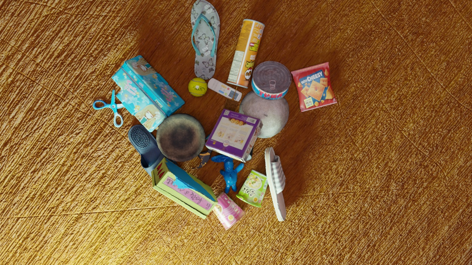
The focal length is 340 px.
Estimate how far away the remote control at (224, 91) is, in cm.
118.5
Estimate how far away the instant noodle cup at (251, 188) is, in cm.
119.3
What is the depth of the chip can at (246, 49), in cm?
114.0
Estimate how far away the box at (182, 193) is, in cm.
114.5
